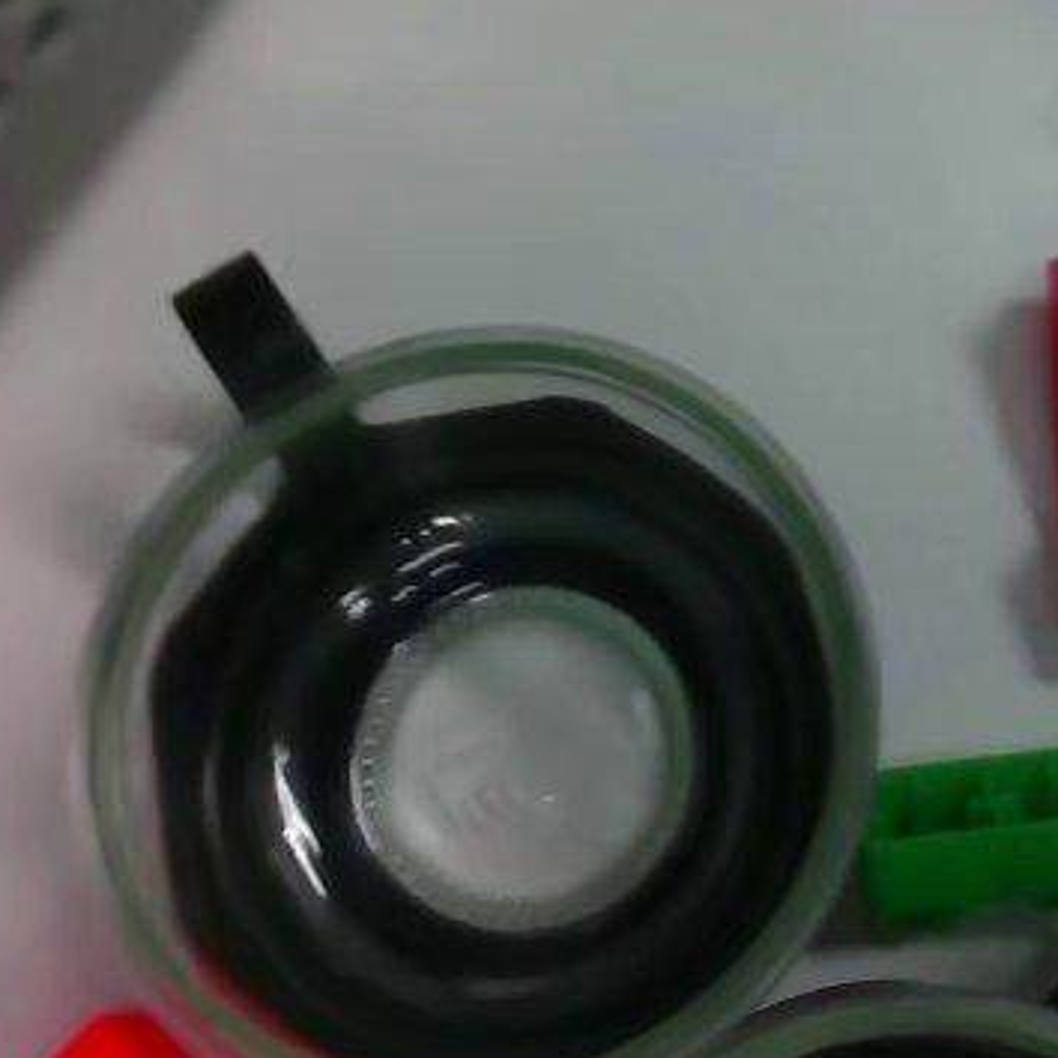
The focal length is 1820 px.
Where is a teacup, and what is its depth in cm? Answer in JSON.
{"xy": [476, 703], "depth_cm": 21.8}
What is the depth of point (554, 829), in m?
0.214
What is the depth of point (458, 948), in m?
0.207
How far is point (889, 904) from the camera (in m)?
0.205
